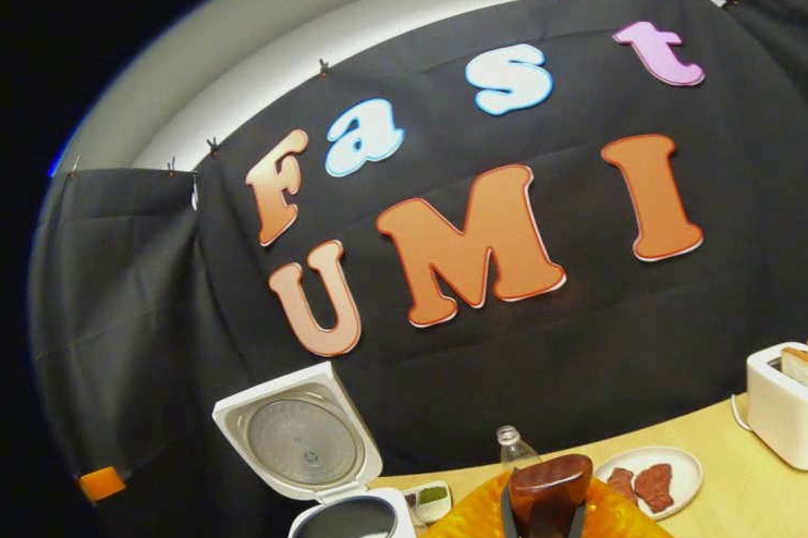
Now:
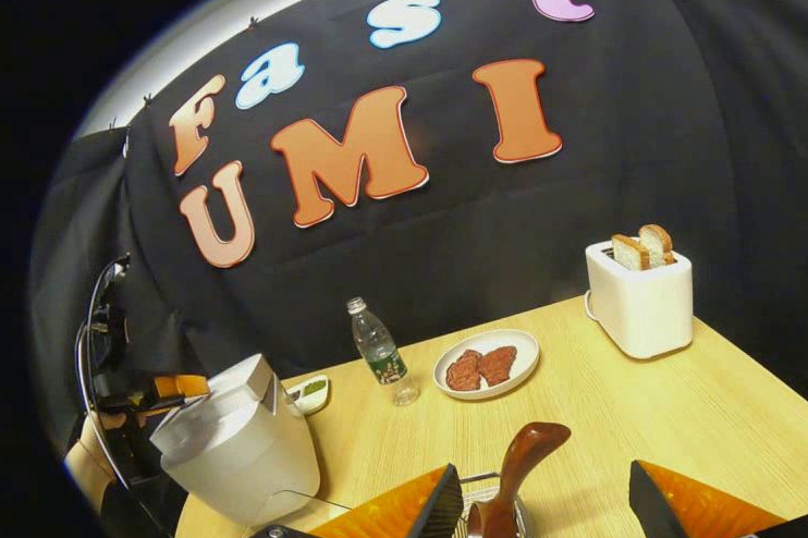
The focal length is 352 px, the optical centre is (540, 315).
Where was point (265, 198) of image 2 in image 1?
[372, 287]
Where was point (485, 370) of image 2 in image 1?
[643, 492]
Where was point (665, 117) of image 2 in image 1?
[793, 196]
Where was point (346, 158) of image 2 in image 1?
[470, 251]
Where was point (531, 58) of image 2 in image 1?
[659, 133]
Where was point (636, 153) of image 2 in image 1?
[772, 240]
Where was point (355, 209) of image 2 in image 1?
[481, 311]
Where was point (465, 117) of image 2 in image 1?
[599, 204]
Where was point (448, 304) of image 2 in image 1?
[585, 412]
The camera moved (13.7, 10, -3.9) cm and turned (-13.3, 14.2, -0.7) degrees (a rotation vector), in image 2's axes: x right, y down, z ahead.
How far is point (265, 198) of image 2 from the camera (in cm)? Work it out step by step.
Same point in image 1: (372, 287)
Lens distortion: too large to triangulate
Estimated depth: about 64.9 cm
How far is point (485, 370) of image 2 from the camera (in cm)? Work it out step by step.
Same point in image 1: (643, 492)
Lens distortion: too large to triangulate
Estimated depth: about 62.7 cm
